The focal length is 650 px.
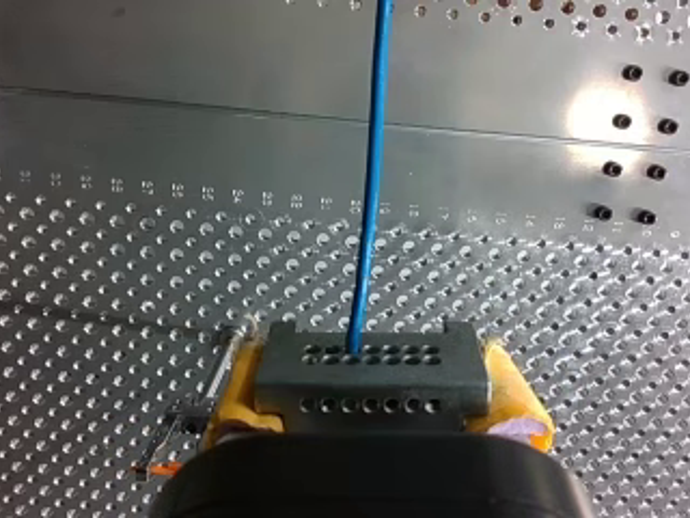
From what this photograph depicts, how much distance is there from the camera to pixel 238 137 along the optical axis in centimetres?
42.9

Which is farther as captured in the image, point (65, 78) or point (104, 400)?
point (104, 400)

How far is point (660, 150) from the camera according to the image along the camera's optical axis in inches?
16.77

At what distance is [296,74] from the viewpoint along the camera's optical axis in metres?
0.42

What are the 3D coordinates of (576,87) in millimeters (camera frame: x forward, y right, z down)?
(416, 148, -109)

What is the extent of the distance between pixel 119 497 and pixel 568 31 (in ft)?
1.53

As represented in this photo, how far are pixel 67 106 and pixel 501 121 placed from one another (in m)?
0.28

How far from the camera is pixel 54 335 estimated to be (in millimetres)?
471

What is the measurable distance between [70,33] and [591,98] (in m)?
0.33

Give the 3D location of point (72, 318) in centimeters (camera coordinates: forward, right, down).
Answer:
(46.7, -19.4, 4.2)

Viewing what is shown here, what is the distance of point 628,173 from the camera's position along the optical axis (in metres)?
0.43

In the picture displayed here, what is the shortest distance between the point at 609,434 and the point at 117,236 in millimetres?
388

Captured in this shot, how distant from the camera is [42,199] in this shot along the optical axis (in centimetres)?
44.2

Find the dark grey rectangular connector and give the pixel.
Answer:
(369, 389)

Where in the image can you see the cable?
(369,216)

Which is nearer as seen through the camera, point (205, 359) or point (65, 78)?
point (65, 78)

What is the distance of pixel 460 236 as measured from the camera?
1.459 feet

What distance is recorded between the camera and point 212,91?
42.0 centimetres
